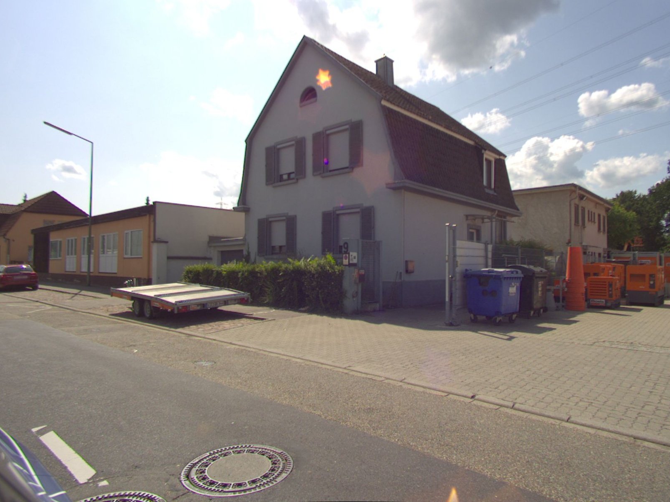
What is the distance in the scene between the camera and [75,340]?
1059cm

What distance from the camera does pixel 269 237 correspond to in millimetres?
18773

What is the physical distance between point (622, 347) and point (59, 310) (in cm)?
2105

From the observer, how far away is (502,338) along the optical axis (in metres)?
9.64

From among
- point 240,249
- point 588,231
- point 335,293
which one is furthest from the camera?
point 588,231

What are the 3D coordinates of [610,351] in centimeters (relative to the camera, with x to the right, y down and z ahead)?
(551, 195, 809)

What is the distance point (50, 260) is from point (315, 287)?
28277mm

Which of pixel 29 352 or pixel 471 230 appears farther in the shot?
pixel 471 230

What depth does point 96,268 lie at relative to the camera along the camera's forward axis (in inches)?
985

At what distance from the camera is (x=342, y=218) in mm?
15563

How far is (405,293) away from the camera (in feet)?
44.7

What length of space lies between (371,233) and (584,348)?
7.61m

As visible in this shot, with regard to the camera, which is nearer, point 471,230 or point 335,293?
point 335,293

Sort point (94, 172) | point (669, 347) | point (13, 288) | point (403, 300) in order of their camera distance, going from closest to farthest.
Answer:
point (669, 347), point (403, 300), point (13, 288), point (94, 172)

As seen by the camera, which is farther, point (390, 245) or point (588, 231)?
point (588, 231)

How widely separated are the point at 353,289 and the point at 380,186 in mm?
4409

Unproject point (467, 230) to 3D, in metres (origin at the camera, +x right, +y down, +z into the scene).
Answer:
(5.57, -0.83, 17.20)

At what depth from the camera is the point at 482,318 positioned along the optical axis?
9828 millimetres

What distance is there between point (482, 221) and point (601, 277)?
5277mm

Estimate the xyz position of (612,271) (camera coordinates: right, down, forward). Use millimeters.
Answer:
(14416, 1015, 21039)

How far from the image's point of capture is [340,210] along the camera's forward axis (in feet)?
51.5

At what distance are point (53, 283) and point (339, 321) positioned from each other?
91.7ft

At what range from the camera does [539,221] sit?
27.8m
